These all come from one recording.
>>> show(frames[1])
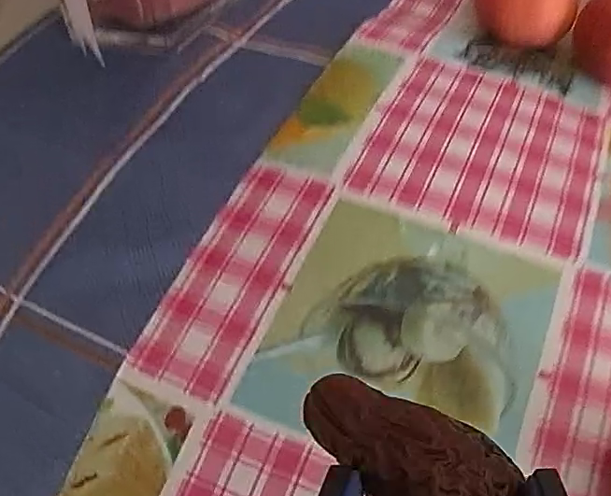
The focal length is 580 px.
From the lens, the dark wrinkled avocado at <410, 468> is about 11.3cm away.
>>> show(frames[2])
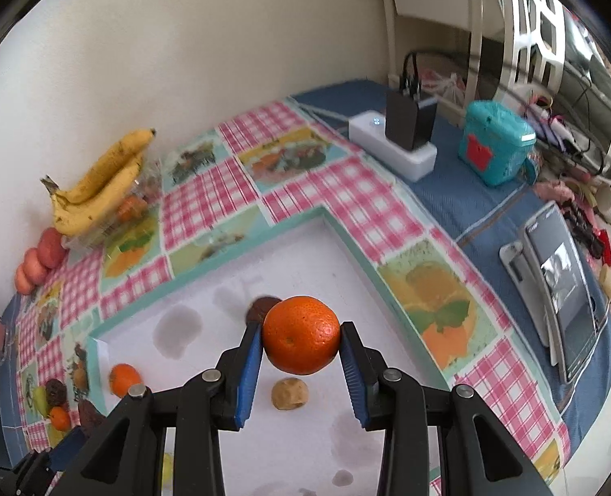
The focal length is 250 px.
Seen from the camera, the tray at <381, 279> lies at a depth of 17.2cm.
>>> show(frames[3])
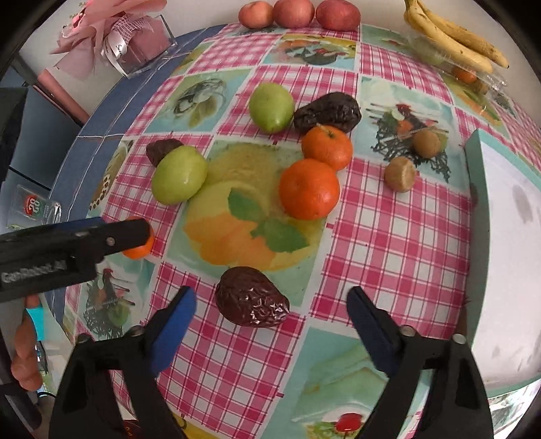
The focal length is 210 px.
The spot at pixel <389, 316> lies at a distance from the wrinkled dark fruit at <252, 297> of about 7.0cm.
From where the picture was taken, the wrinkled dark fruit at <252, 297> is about 10.9cm away.
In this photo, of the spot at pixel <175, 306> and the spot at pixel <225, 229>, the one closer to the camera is the spot at pixel <175, 306>.
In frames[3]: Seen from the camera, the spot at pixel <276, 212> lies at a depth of 14.8cm.
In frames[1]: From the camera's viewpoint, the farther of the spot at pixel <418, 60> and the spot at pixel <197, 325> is the spot at pixel <418, 60>.
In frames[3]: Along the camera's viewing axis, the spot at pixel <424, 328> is 10.5cm out.
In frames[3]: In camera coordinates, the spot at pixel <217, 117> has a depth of 18.8cm.
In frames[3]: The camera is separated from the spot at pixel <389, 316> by 7.3cm.
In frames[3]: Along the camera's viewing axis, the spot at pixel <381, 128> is 15.0cm out.
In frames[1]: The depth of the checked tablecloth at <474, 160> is 29.2cm.
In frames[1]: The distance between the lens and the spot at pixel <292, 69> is 35.4cm.
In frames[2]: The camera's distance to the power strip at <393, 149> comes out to 25.4cm.
